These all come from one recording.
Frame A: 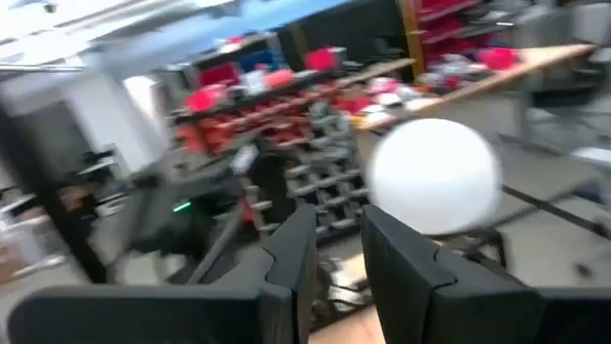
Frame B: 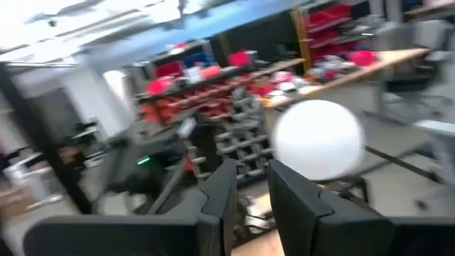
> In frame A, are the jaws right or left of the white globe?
Left
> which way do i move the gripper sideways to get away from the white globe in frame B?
Left
